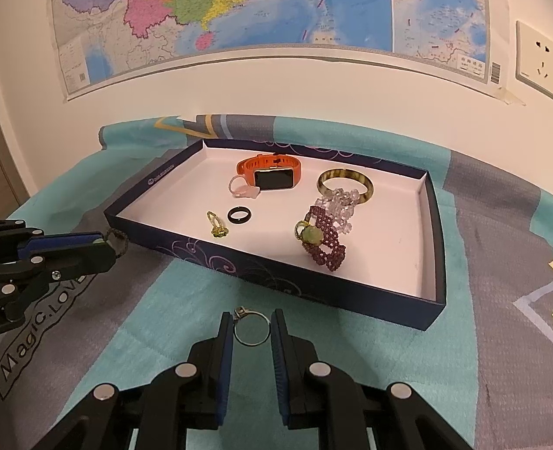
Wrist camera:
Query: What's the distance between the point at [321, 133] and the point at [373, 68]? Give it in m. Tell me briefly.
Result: A string stretched from the point at [321, 133] to the point at [373, 68] would measure 0.122 m.
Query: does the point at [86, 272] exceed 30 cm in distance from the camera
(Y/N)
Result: N
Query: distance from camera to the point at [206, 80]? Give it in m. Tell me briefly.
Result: The point at [206, 80] sits 0.388 m from the camera.
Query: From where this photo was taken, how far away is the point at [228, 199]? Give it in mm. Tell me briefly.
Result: The point at [228, 199] sits 279 mm from the camera.
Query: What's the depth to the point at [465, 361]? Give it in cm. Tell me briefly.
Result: Looking through the camera, the point at [465, 361] is about 13.0 cm away.
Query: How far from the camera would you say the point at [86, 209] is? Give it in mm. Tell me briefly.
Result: From where the picture was taken, the point at [86, 209] is about 291 mm away.
